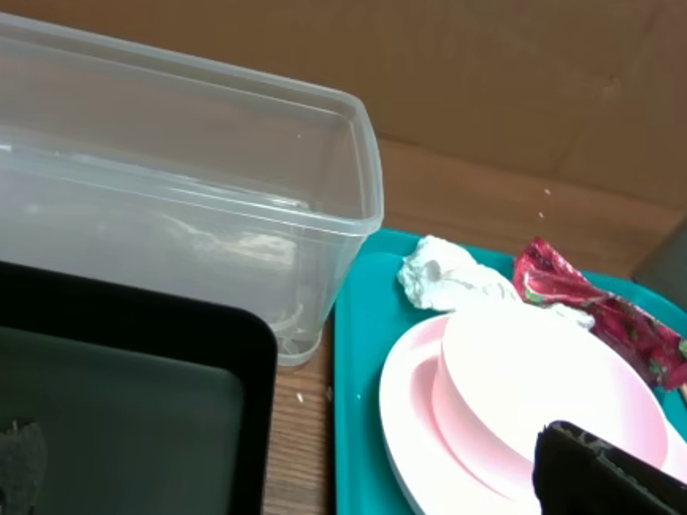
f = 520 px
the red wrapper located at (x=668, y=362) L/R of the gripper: right
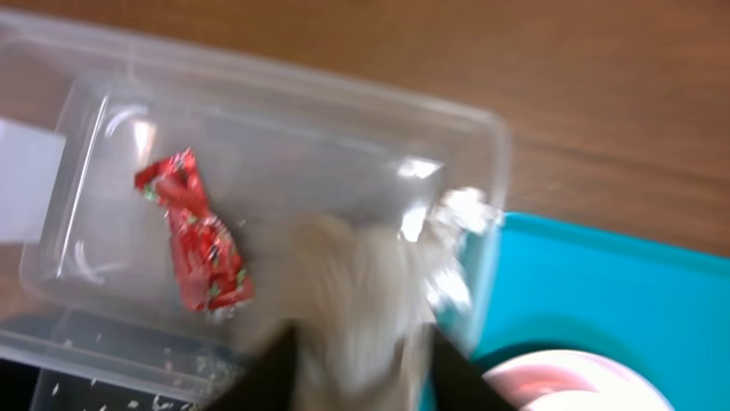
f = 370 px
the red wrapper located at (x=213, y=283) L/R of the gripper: left
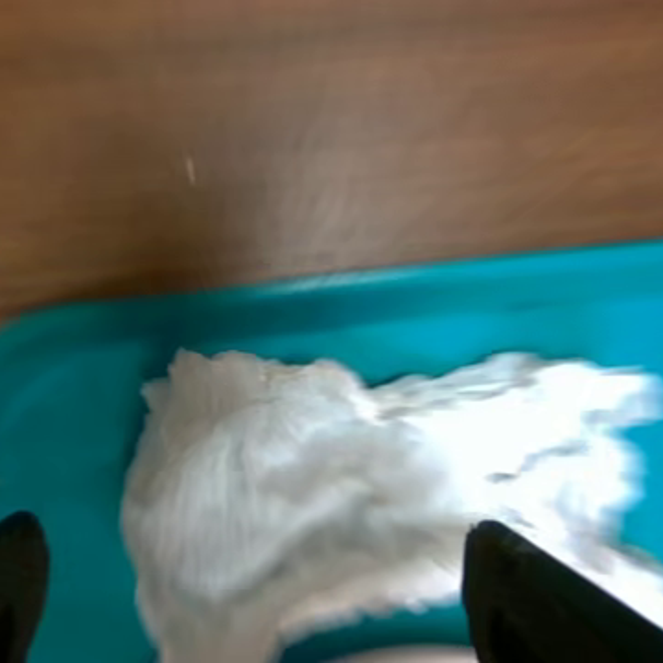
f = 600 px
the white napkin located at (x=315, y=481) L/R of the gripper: right
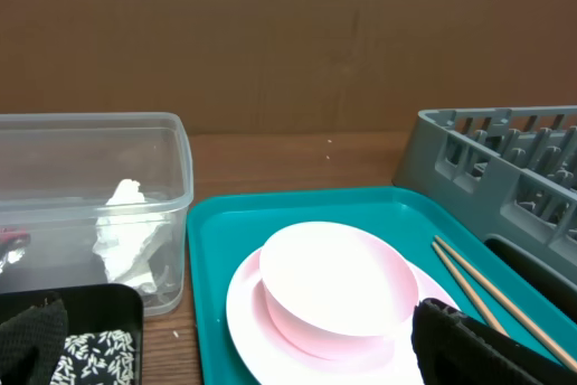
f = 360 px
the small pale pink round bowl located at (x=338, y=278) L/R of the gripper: right
